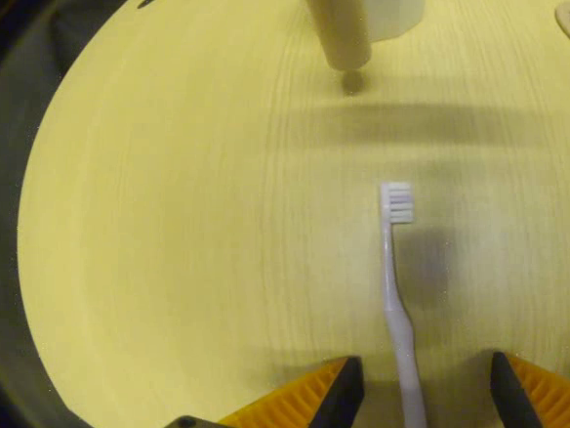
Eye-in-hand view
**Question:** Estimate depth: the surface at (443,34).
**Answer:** 5.6 inches.

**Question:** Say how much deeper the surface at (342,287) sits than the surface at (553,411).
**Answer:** 3.2 inches.

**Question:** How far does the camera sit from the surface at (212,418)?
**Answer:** 5.8 inches.

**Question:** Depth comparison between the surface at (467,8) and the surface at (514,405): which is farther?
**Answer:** The surface at (467,8).

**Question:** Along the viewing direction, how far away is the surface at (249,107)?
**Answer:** 6.7 inches.

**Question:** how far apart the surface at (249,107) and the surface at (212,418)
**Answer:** 7.9 inches.

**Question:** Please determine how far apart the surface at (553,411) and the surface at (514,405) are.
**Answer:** 0.7 inches.

